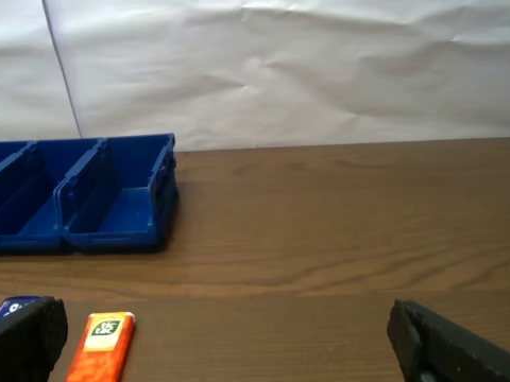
Q: Depth check: is the blue three-compartment tray at (23, 195) closer to or farther from the camera than the orange box at (99, 360) is? Answer closer or farther. Format: JSON
A: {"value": "farther"}
Q: On screen, must the orange box at (99, 360) move down or up to reach the blue three-compartment tray at (23, 195)? Format: JSON
A: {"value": "up"}
Q: Which direction, right or left, takes the gripper closer to the orange box at (99, 360)? Format: JSON
A: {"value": "left"}
Q: In the image, does the blue three-compartment tray at (23, 195) appear to the left of the gripper? Format: JSON
A: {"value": true}
